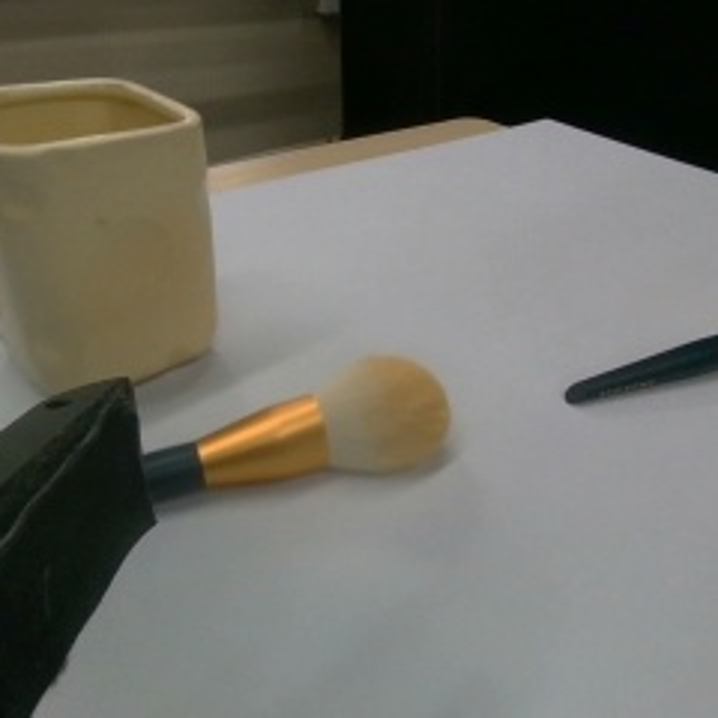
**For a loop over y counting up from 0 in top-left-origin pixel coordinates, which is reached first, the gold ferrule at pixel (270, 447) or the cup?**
the cup

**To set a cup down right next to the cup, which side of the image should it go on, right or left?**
left

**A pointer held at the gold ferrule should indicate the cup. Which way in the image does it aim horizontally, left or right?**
left

